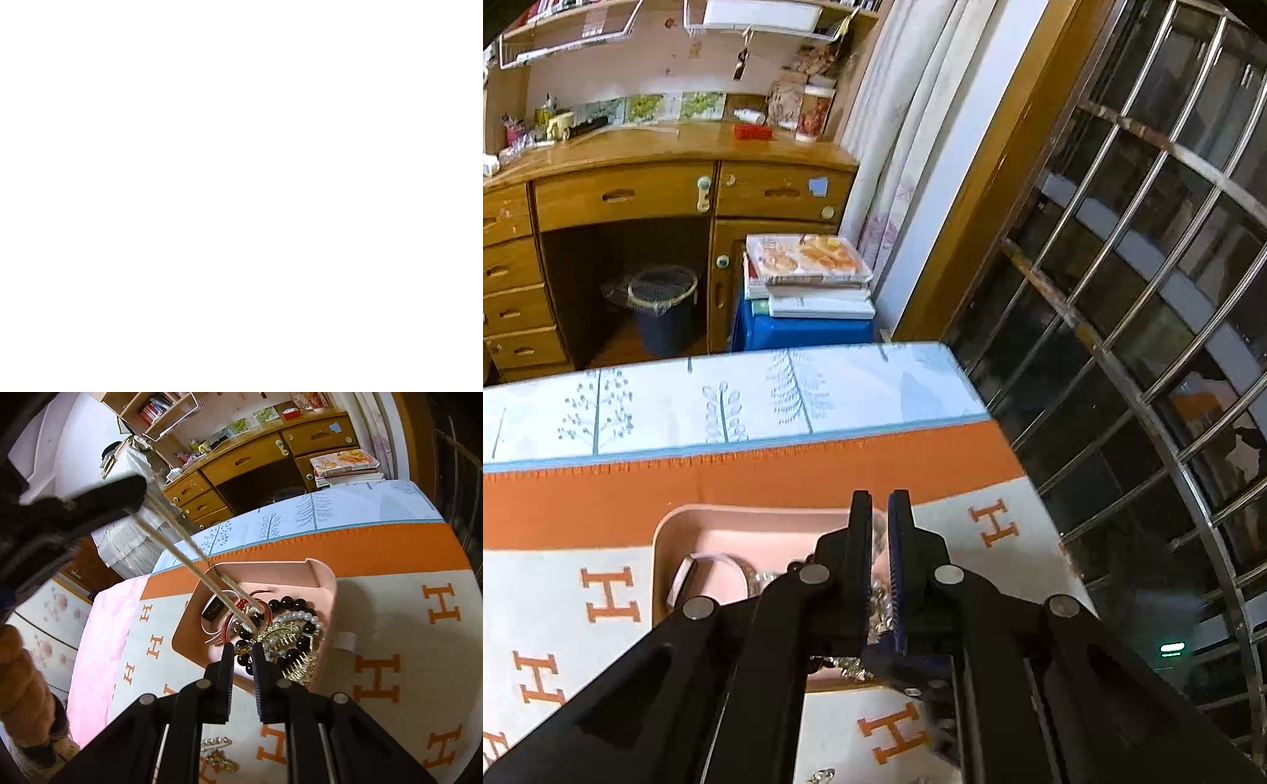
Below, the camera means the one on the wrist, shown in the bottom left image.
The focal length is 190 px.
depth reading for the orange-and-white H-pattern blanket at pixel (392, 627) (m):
0.131
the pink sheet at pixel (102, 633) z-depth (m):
0.950
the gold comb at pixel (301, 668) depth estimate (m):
0.150
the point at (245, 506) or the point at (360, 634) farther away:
point at (245, 506)
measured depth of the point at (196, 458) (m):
1.008
